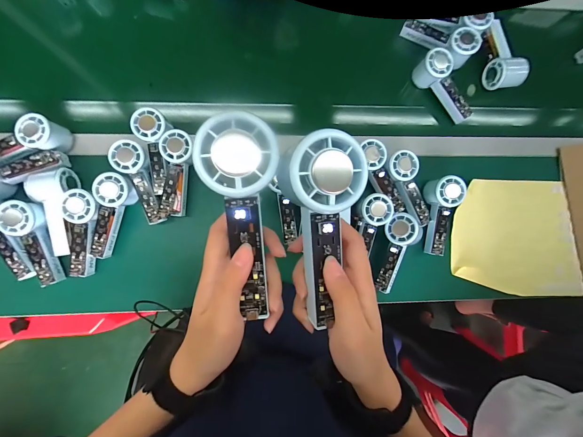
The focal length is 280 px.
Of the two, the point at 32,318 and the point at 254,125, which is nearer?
the point at 254,125

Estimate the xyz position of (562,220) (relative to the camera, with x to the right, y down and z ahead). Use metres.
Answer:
(0.570, 0.004, 0.592)

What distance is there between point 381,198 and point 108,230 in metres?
0.488

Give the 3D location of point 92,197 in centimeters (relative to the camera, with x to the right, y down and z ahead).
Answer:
(-33.7, -3.6, 47.7)

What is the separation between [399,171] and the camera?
51.6cm

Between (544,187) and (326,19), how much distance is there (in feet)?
2.023

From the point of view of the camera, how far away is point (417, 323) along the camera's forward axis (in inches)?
42.50

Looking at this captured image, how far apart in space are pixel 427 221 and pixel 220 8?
2.080ft

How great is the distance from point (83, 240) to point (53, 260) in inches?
2.84

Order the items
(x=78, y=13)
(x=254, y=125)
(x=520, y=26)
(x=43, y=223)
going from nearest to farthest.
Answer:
(x=254, y=125), (x=43, y=223), (x=78, y=13), (x=520, y=26)

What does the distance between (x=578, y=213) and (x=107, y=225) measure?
0.941m

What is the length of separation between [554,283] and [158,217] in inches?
31.49

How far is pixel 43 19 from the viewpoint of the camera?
2.201 feet

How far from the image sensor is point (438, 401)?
3.483ft

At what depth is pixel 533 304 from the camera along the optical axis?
0.756 m

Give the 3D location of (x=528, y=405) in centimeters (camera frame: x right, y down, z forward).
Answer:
(36.3, 28.7, 43.3)

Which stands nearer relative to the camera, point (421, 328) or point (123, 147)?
point (123, 147)

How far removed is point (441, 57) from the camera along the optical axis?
543 mm

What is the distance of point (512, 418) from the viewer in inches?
17.25

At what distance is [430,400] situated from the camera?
3.618 ft

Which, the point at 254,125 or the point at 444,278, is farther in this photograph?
the point at 444,278

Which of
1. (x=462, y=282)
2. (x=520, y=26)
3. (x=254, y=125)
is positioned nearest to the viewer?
(x=254, y=125)

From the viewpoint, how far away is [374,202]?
0.509 meters
